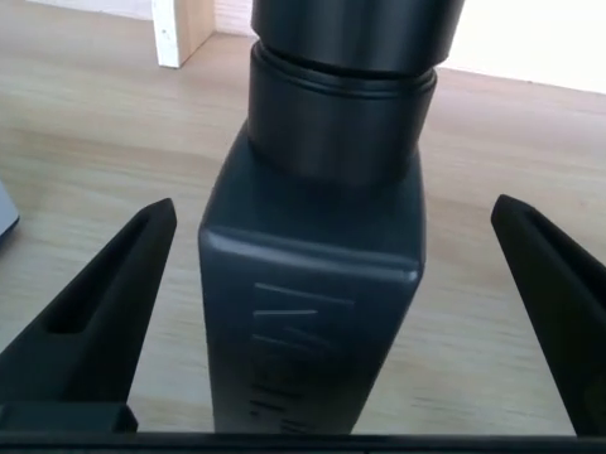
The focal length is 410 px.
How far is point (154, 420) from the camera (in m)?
0.13
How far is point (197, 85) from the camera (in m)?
0.32
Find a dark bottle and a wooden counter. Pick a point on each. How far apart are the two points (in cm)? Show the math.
Dark bottle: at (314, 264), depth ≈ 5.6 cm
Wooden counter: at (561, 150), depth ≈ 31.2 cm
Gap in the image plane ≈ 20.2 cm
Depth gap = 31.2 - 5.6 = 25.6 cm
Distance = √(gap in the image plane² + depth gap²) = √(20.2² + 25.6²) = 32.6 cm
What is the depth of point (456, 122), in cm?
32.2
